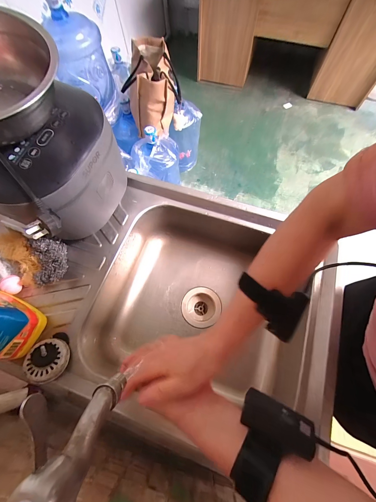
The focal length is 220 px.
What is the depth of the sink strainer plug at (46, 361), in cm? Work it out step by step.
Endpoints: (23, 360), (69, 360)
Real size ~ 8.4 cm
Size in pixels = 69 - 23 = 46 px
Distance = focal length * real size / size in pixels = 220 * 8.4 / 46 = 40.2 cm
